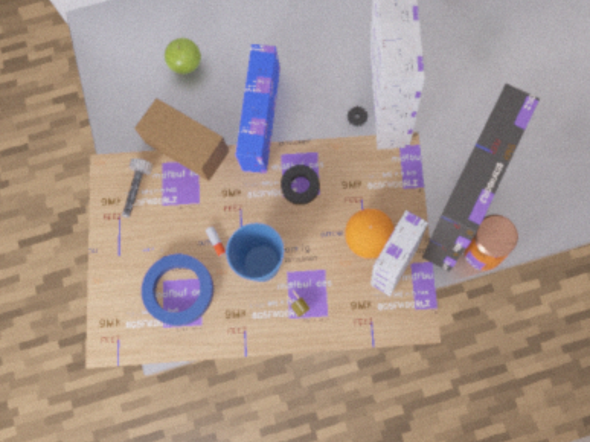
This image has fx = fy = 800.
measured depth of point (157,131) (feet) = 4.3
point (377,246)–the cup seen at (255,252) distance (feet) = 0.7
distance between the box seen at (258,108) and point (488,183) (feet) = 1.4
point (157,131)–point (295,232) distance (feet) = 0.9
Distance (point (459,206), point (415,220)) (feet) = 0.4
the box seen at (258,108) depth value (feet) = 4.3
